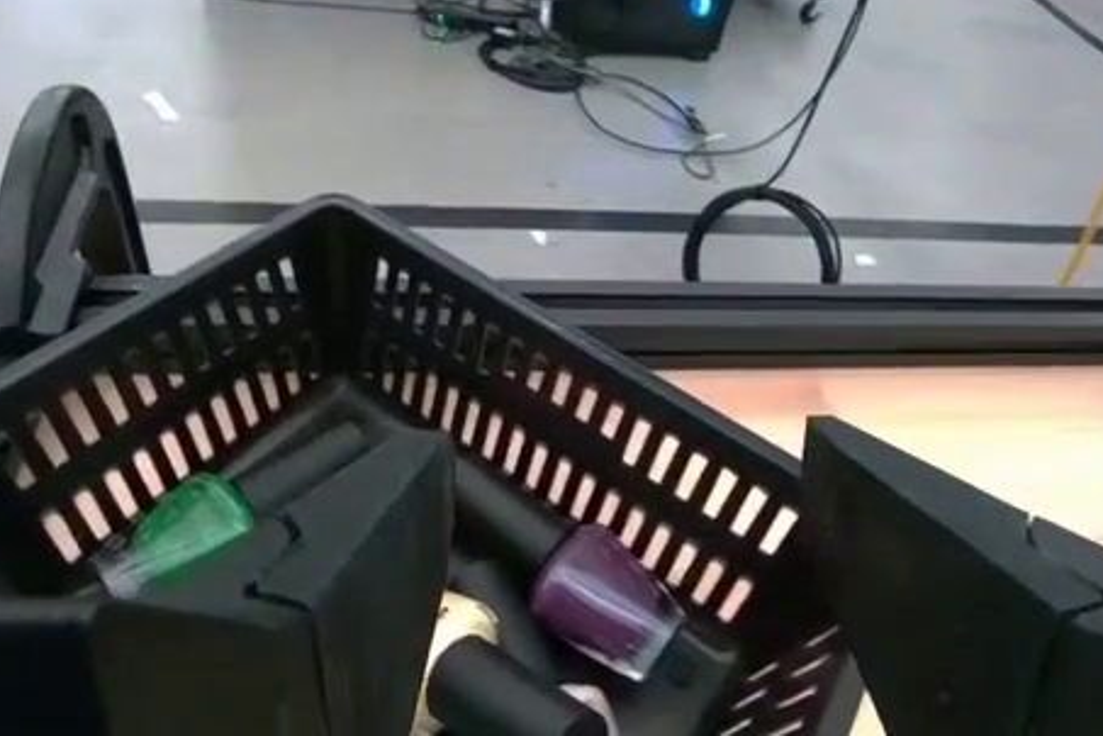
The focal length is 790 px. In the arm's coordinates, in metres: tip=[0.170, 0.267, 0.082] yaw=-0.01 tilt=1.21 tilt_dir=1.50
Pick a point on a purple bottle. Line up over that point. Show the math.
Purple bottle: pixel (605, 595)
Spot straight below the gripper: (543, 667)
Gap right in the image: about 0.012 m
Gap up in the image: about 0.015 m
Image right, in the arm's axes = (cos(yaw), sin(yaw)) = (cos(-0.01), sin(-0.01)) = (1.000, -0.010)
Image up, in the arm's axes = (-sin(yaw), cos(yaw)) = (0.010, 1.000)
Move = gap right * image right + gap up * image up = 0.012 * (1.000, -0.010) + 0.015 * (0.010, 1.000) = (0.012, 0.015) m
New position = tip + move = (0.170, 0.267) + (0.012, 0.015) = (0.182, 0.282) m
Length of the move = sqrt(0.012^2 + 0.015^2) = 0.019 m
Lined up before moving (within 0.02 m)? 0.019 < 0.02, so yes
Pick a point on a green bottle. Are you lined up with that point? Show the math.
Green bottle: pixel (196, 530)
Spot straight below the gripper: (543, 667)
Gap right in the image: about -0.074 m
Gap up in the image: about 0.023 m
Image right, in the arm's axes = (cos(yaw), sin(yaw)) = (cos(-0.01), sin(-0.01)) = (1.000, -0.010)
Image up, in the arm's axes = (-sin(yaw), cos(yaw)) = (0.010, 1.000)
Move = gap right * image right + gap up * image up = -0.074 * (1.000, -0.010) + 0.023 * (0.010, 1.000) = (-0.074, 0.024) m
New position = tip + move = (0.170, 0.267) + (-0.074, 0.024) = (0.096, 0.291) m
Length of the move = sqrt((-0.074)^2 + 0.024^2) = 0.078 m
Lined up (within 0.02 m)? 0.078 >= 0.02, so no
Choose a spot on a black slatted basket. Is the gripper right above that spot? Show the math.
Black slatted basket: pixel (376, 386)
Spot straight below the gripper: (543, 667)
Gap right in the image: about -0.045 m
Gap up in the image: about 0.075 m
Image right, in the arm's axes = (cos(yaw), sin(yaw)) = (cos(-0.01), sin(-0.01)) = (1.000, -0.010)
Image up, in the arm's axes = (-sin(yaw), cos(yaw)) = (0.010, 1.000)
Move = gap right * image right + gap up * image up = -0.045 * (1.000, -0.010) + 0.075 * (0.010, 1.000) = (-0.044, 0.075) m
New position = tip + move = (0.170, 0.267) + (-0.044, 0.075) = (0.126, 0.342) m
Length of the move = sqrt((-0.044)^2 + 0.075^2) = 0.087 m
Lined up (within 0.02 m)? 0.087 >= 0.02, so no
